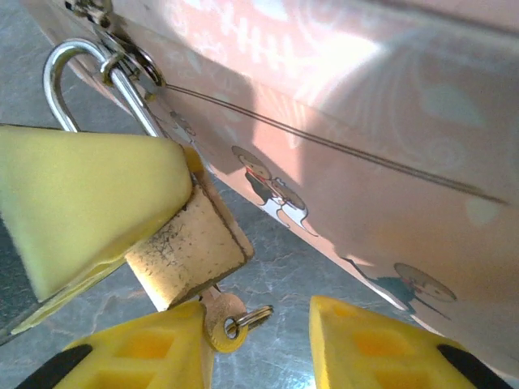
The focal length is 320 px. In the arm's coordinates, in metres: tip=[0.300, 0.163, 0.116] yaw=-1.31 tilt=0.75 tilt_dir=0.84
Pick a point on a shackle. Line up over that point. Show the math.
Shackle: pixel (53, 89)
Going straight down, the gripper lands at: (264, 311)
Error right in the image ~ -0.043 m
Error up in the image ~ 0.061 m
Image right, in the arm's axes = (cos(yaw), sin(yaw)) = (cos(-1.31), sin(-1.31)) = (0.258, -0.966)
Image up, in the arm's axes = (-sin(yaw), cos(yaw)) = (0.966, 0.258)
Move = error right * image right + error up * image up = -0.043 * (0.258, -0.966) + 0.061 * (0.966, 0.258) = (0.048, 0.057) m
Target = tip + move = (0.300, 0.163) + (0.048, 0.057) = (0.348, 0.220) m
Distance to move = sqrt(0.048**2 + 0.057**2) = 0.075 m
Already lined up (within 0.02 m)? 0.075 >= 0.02, so no
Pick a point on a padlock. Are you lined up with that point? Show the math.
Padlock: pixel (188, 251)
Going straight down, the gripper lands at: (264, 311)
Error right in the image ~ -0.007 m
Error up in the image ~ 0.017 m
Image right, in the arm's axes = (cos(yaw), sin(yaw)) = (cos(-1.31), sin(-1.31)) = (0.258, -0.966)
Image up, in the arm's axes = (-sin(yaw), cos(yaw)) = (0.966, 0.258)
Move = error right * image right + error up * image up = -0.007 * (0.258, -0.966) + 0.017 * (0.966, 0.258) = (0.015, 0.011) m
Target = tip + move = (0.300, 0.163) + (0.015, 0.011) = (0.315, 0.174) m
Distance to move = sqrt(0.015**2 + 0.011**2) = 0.019 m
Lined up (within 0.02 m)? 0.019 < 0.02, so yes
